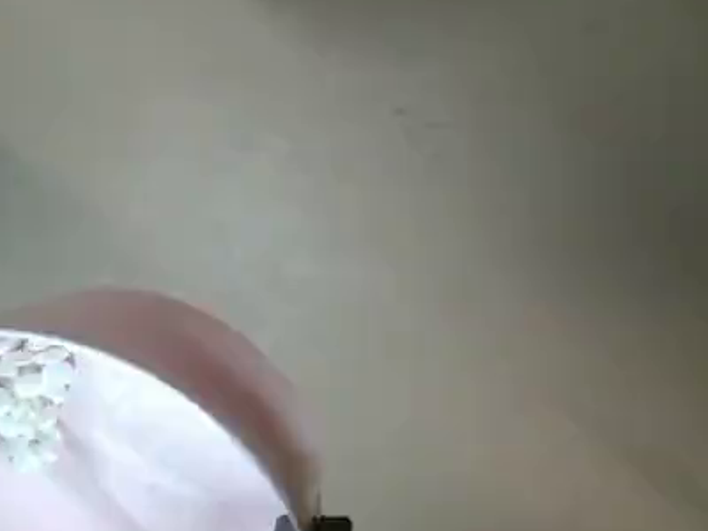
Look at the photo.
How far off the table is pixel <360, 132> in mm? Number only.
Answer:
0
